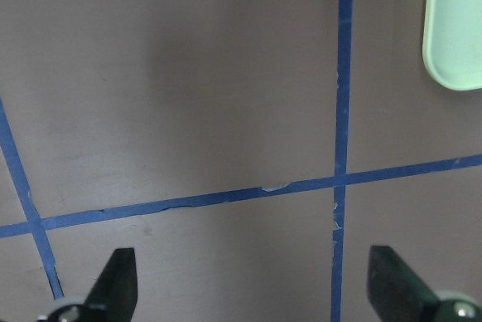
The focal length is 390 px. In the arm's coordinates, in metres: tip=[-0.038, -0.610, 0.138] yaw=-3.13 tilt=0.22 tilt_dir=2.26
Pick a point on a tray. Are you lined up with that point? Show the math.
Tray: at (456, 31)
Going straight down, the gripper lands at: (217, 146)
Offset right in the image ≈ 0.173 m
Offset up in the image ≈ 0.077 m
Image right, in the arm's axes = (cos(yaw), sin(yaw)) = (cos(-3.13), sin(-3.13)) = (-1.000, -0.012)
Image up, in the arm's axes = (-sin(yaw), cos(yaw)) = (0.012, -1.000)
Move = offset right · image right + offset up · image up = 0.173 · (-1.000, -0.012) + 0.077 · (0.012, -1.000) = (-0.172, -0.079) m
New position = tip + move = (-0.038, -0.610) + (-0.172, -0.079) = (-0.210, -0.689) m
Length of the move = √((-0.172)² + (-0.079)²) = 0.189 m
Lined up (within 0.02 m)? 0.189 ≥ 0.02, so no
